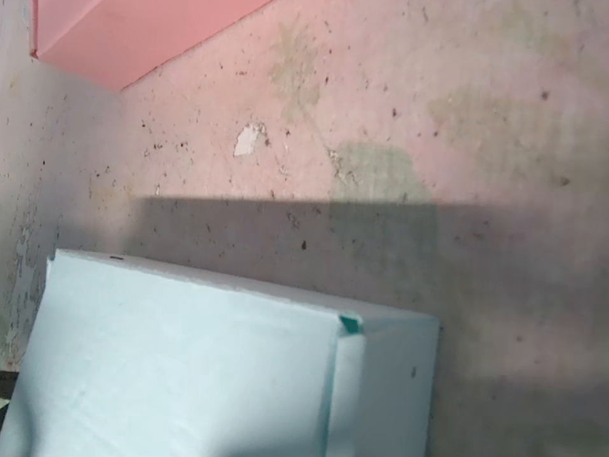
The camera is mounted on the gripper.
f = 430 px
<question>Estimate depth: the spot at pixel (507, 416).</question>
<answer>10 cm.</answer>
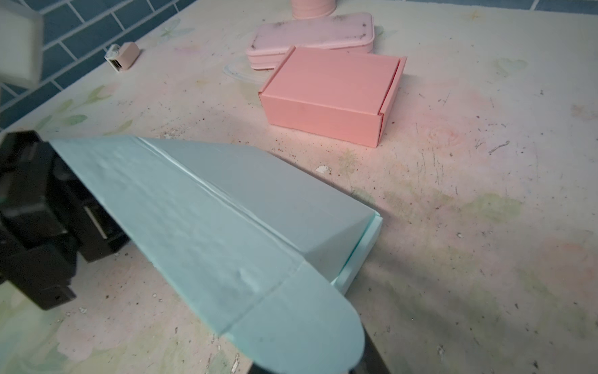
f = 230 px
<question>Estimate depth: the spot at pixel (301, 135).</question>
<answer>30 cm.</answer>
